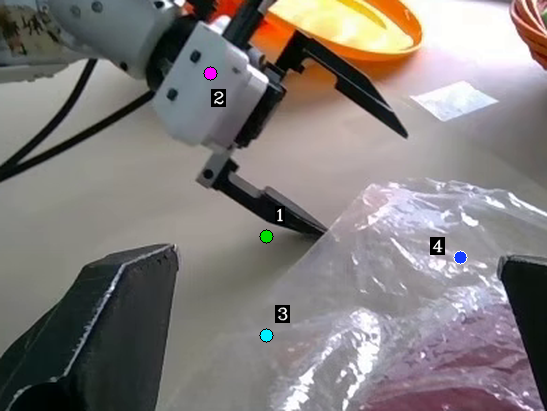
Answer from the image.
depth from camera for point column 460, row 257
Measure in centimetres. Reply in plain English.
24.5cm, roughly.
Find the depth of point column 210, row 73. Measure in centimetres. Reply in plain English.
24.3cm, roughly.
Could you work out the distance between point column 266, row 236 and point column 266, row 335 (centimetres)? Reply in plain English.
Around 7.1cm.
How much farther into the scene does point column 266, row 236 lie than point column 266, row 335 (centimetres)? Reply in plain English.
Looks like 5.9cm.
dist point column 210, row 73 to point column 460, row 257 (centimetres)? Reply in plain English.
14.0cm
